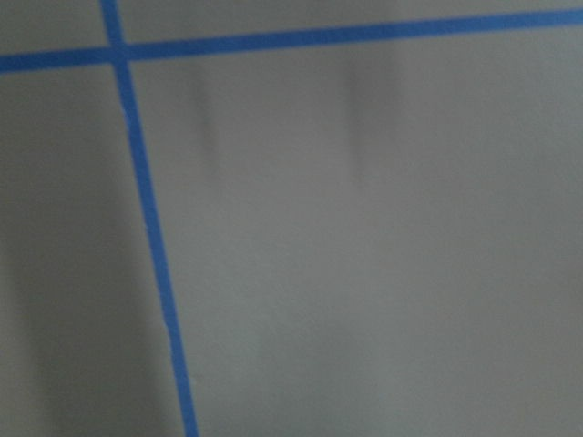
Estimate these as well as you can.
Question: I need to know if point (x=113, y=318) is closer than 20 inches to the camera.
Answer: yes

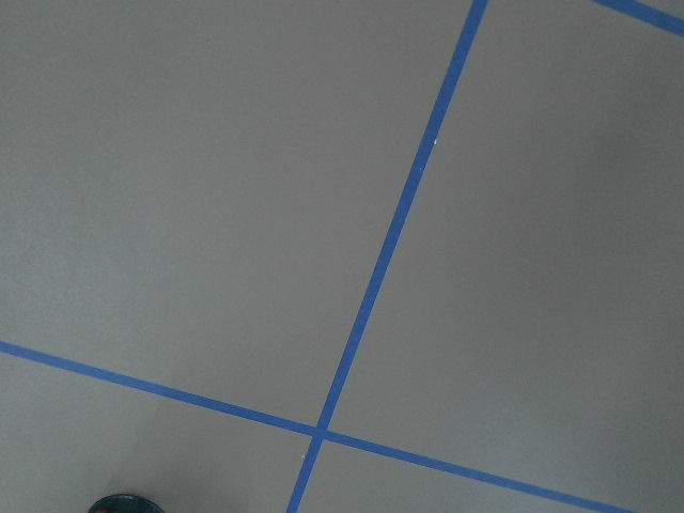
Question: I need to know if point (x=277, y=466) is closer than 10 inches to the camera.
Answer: no

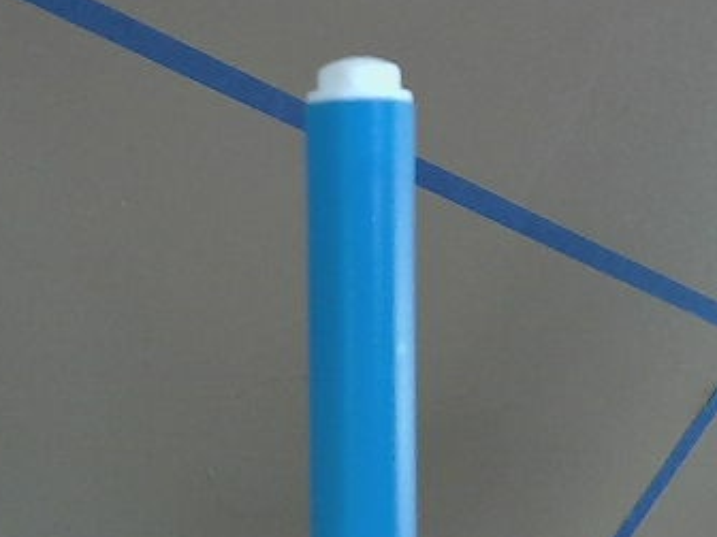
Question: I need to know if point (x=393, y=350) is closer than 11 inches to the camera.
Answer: yes

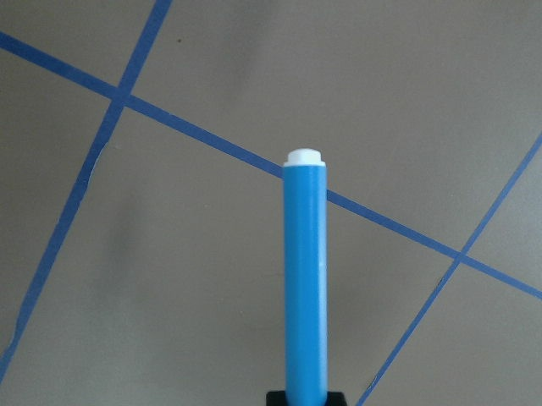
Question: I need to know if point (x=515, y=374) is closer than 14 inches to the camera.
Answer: no

